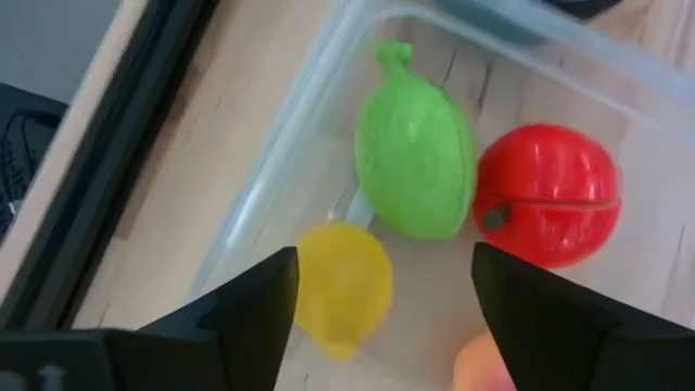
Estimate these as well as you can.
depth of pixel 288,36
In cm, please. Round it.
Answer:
~18 cm.
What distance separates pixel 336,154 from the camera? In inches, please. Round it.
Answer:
~7 in.
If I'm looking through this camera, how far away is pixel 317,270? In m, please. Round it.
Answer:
~0.13 m.
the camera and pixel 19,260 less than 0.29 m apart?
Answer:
Yep.
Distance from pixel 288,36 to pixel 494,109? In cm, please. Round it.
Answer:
~12 cm.
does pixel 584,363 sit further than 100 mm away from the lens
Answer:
Nope.
